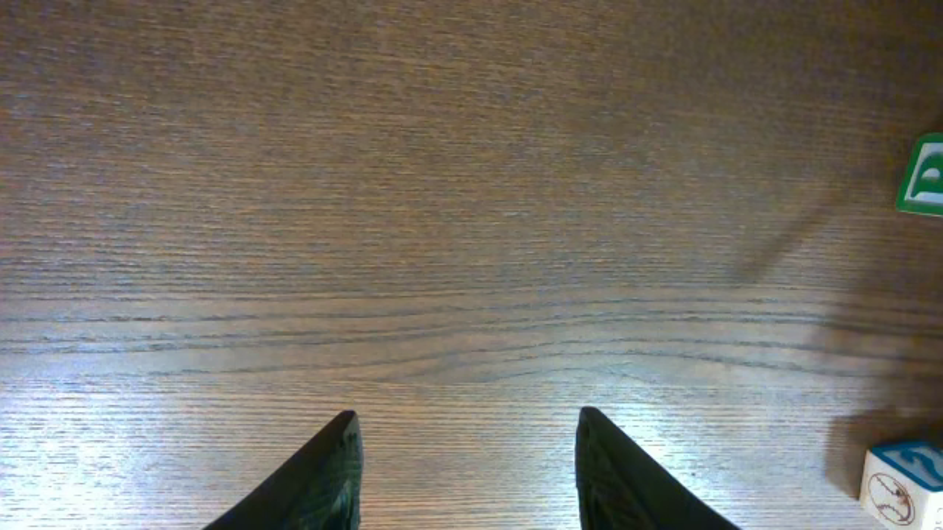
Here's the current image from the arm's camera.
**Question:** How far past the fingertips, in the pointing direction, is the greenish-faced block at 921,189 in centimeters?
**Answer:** 10.9 cm.

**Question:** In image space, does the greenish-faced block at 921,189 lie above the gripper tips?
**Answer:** Yes.

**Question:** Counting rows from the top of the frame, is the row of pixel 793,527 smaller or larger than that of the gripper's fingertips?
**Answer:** Larger.

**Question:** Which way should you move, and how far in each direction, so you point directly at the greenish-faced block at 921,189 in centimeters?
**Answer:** Right: 17.6 cm, up: 1.8 cm.

